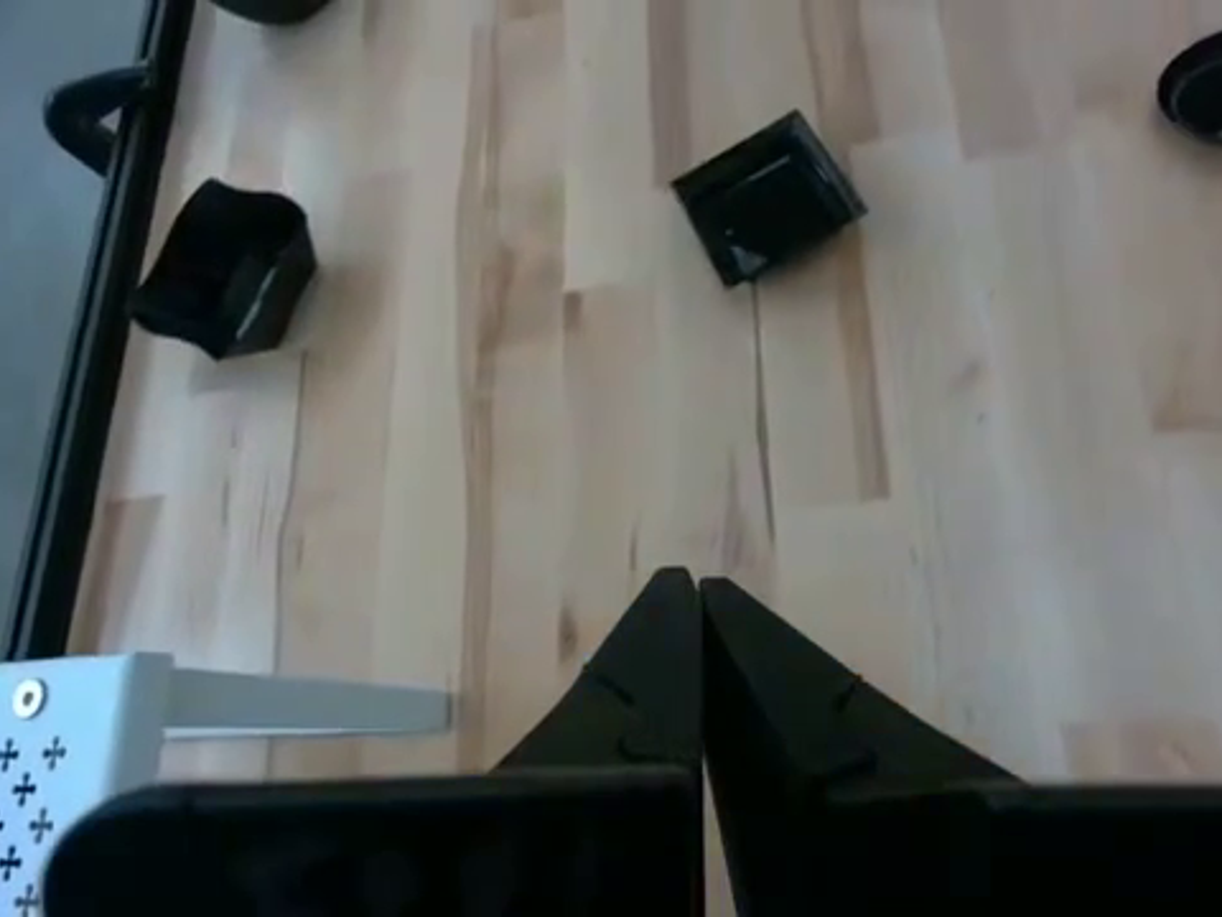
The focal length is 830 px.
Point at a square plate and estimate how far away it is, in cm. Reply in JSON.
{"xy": [767, 199], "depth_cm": 33.8}
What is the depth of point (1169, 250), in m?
0.293
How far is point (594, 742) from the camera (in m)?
0.063
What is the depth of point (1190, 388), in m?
0.278
